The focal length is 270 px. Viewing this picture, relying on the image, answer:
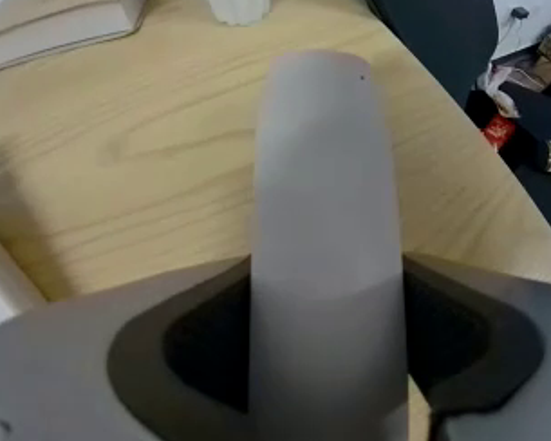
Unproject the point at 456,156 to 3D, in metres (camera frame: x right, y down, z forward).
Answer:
(0.123, -0.037, 0.159)

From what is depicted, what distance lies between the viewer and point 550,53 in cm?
77.8

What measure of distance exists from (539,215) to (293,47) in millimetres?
232

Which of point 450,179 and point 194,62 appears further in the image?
point 194,62

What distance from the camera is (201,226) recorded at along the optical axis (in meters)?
0.168

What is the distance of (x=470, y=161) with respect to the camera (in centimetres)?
15.6

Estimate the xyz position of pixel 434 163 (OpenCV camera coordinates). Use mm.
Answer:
(105, -33, 160)

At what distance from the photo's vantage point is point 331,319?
0.269 feet

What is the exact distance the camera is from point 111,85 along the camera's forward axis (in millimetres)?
204

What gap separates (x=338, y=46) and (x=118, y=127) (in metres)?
0.191

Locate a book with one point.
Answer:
[76, 0]

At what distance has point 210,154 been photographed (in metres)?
0.179

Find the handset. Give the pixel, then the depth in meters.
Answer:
(327,210), 0.086 meters

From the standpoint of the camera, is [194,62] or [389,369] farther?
[194,62]

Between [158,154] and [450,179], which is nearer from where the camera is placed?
[450,179]

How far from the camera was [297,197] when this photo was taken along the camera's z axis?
0.289 ft

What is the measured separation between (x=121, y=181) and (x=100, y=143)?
1.64 inches

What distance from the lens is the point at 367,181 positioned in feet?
0.287

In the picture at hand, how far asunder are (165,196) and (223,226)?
44 millimetres
